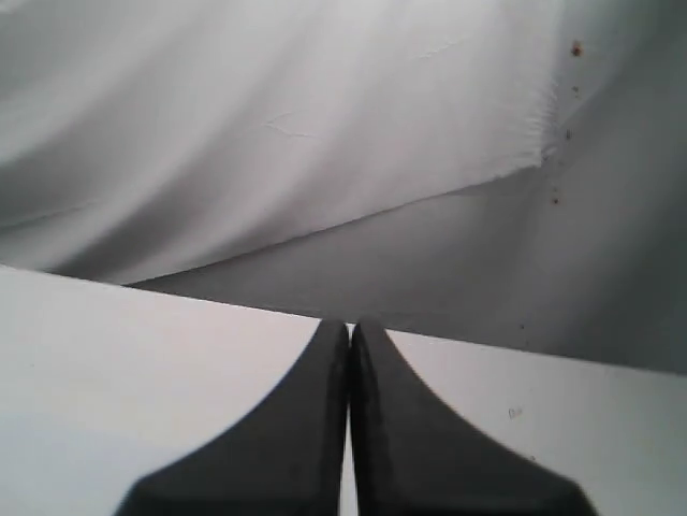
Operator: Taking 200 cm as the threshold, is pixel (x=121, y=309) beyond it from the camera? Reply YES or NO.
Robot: NO
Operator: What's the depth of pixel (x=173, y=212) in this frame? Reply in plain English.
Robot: Roughly 107.1 cm from the viewpoint.
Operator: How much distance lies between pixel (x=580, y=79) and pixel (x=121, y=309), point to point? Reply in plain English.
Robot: I'd say 76.2 cm.
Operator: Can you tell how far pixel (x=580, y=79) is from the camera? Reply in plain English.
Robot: Its depth is about 80.9 cm.
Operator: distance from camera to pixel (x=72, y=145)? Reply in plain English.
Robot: About 106.2 cm from the camera.
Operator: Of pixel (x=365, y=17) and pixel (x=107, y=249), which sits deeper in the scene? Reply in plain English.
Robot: Pixel (x=107, y=249) is further away.
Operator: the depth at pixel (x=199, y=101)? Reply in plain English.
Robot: 95.8 cm.
